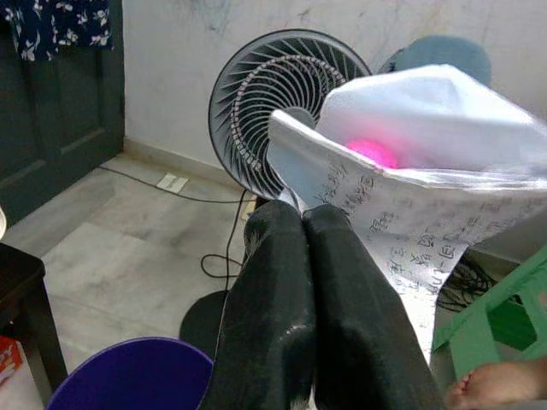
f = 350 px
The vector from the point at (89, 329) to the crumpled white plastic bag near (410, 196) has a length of 37.9 inches.
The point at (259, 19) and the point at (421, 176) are 47.2 inches apart.
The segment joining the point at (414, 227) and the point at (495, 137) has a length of 1.4 inches.
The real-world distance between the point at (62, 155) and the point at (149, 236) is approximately 15.5 inches.
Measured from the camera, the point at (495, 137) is 4.2 inches away.
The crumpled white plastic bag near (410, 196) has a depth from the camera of 4.2 inches.
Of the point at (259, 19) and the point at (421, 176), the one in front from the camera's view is the point at (421, 176).
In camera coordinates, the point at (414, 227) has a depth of 4.4 inches.
